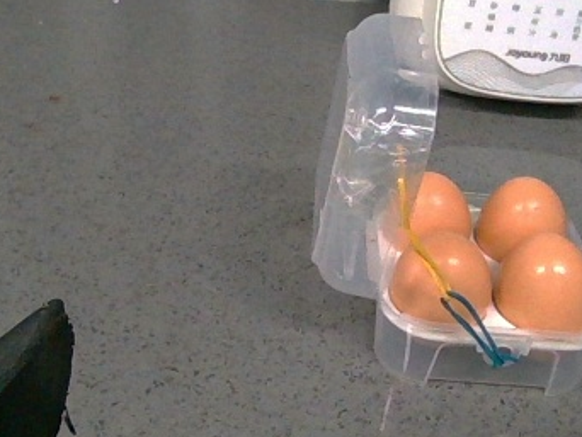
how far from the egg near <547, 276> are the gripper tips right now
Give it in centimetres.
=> approx. 20.0 centimetres
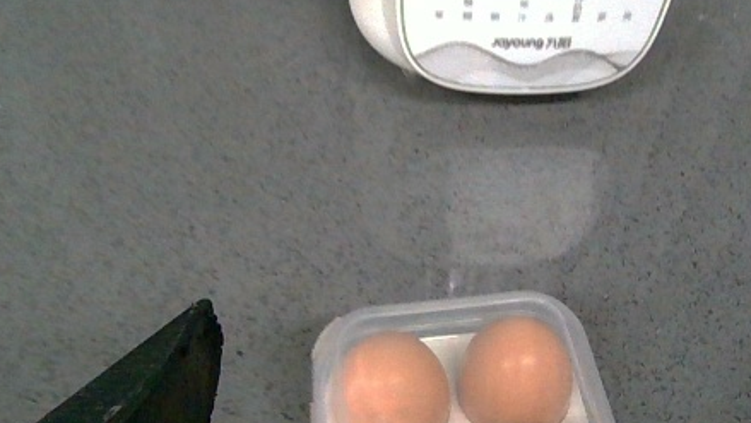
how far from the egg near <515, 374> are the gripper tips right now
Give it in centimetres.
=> approx. 14.0 centimetres
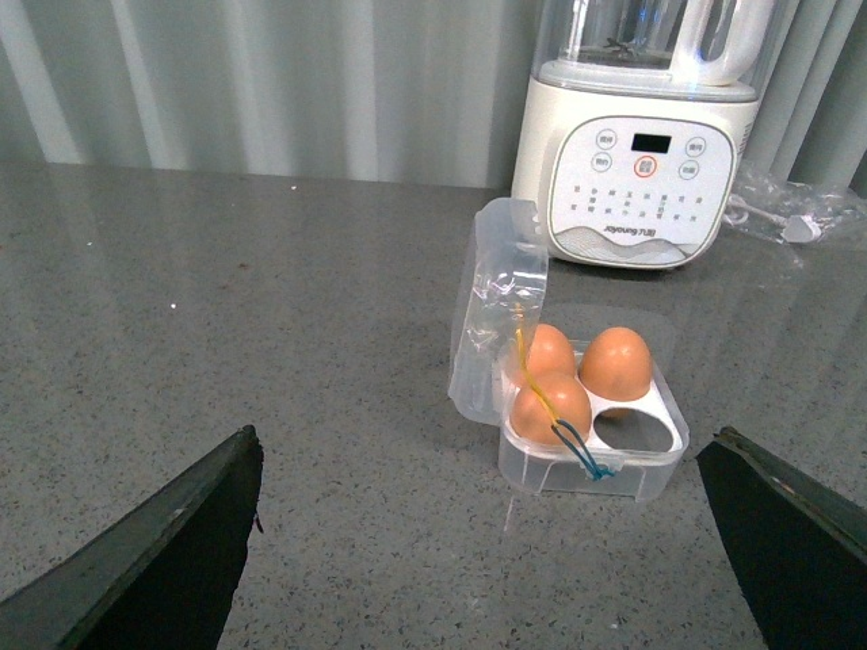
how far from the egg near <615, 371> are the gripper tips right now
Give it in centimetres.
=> approx. 22.9 centimetres
